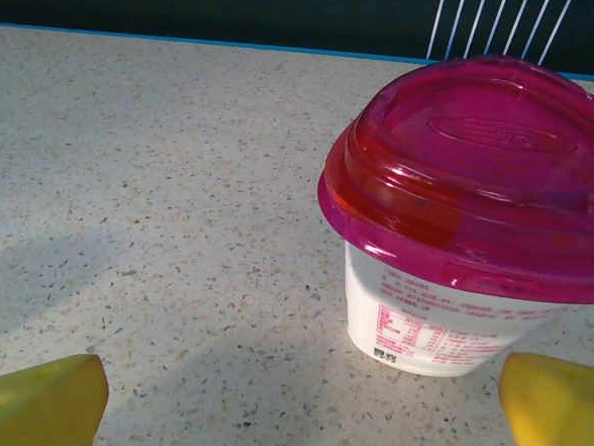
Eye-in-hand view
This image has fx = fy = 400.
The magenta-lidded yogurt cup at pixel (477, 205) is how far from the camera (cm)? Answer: Roughly 9.8 cm
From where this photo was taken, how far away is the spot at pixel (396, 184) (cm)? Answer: Roughly 10.2 cm
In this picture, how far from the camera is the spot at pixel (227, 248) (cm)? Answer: Roughly 22.6 cm
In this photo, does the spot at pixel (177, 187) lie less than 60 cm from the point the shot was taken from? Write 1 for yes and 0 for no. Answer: 1
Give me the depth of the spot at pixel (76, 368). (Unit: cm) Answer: Roughly 8.3 cm
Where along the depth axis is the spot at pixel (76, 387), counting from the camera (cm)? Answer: Roughly 8.2 cm
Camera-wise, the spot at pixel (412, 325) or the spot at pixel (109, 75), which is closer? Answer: The spot at pixel (412, 325)
